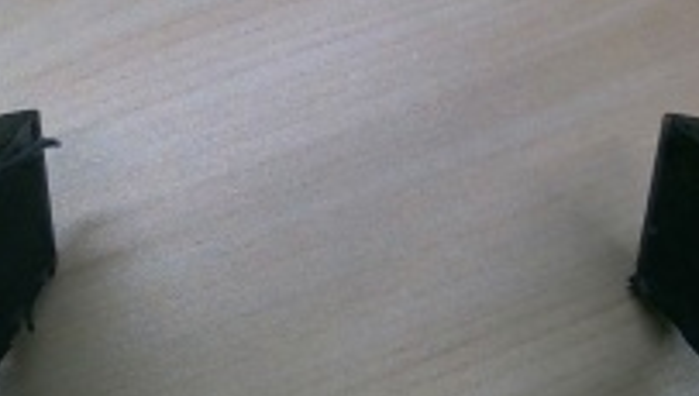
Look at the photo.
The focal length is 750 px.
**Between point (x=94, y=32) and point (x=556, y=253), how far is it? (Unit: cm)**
Close to 7.9 centimeters.

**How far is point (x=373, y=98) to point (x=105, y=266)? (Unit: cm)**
Approximately 4.7 centimeters.

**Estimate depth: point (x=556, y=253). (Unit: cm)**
Depth: 11.0 centimeters.

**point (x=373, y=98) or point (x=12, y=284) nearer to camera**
Closer: point (x=12, y=284)

